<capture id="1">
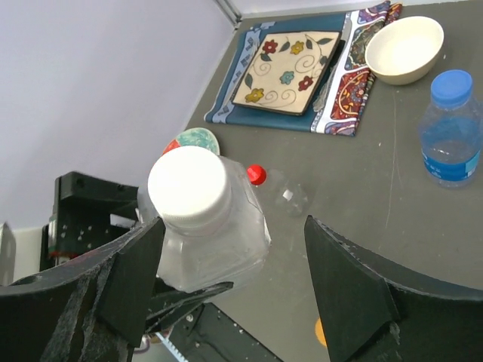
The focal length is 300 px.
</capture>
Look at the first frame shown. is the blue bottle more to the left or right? right
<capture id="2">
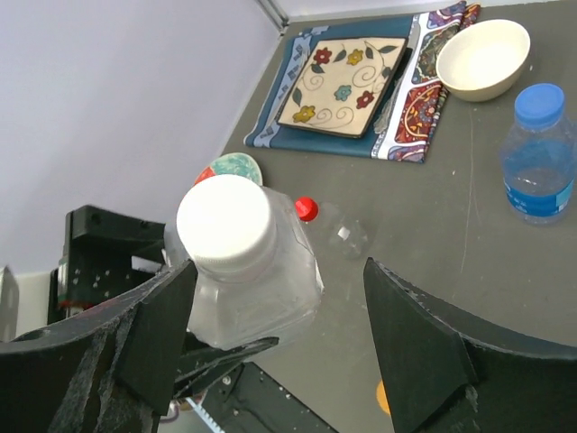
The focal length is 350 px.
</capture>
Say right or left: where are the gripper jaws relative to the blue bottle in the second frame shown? left
